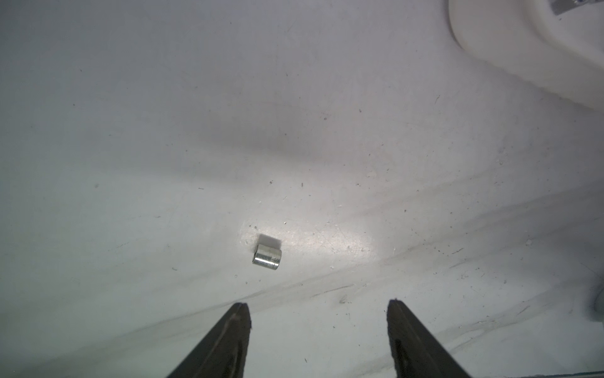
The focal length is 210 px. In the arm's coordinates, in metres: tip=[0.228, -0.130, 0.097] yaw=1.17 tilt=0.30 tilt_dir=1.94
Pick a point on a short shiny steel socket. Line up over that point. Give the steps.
Short shiny steel socket: pixel (267, 256)
Going straight down, the gripper lands at: (287, 225)
Gap right in the picture ≈ -0.017 m
Gap up in the picture ≈ -0.019 m
Picture right, in the arm's axes = (cos(yaw), sin(yaw)) = (cos(1.17), sin(1.17)) = (0.390, 0.921)
Picture up, in the arm's axes = (-sin(yaw), cos(yaw)) = (-0.921, 0.390)
Move = gap right * picture right + gap up * picture up = -0.017 * (0.390, 0.921) + (-0.019) * (-0.921, 0.390) = (0.011, -0.023) m
Goal = tip + move = (0.228, -0.130) + (0.011, -0.023) = (0.239, -0.153) m
Distance to move = sqrt(0.011^2 + (-0.023)^2) = 0.025 m
Lined up before moving (within 0.02 m)? 0.025 >= 0.02, so no
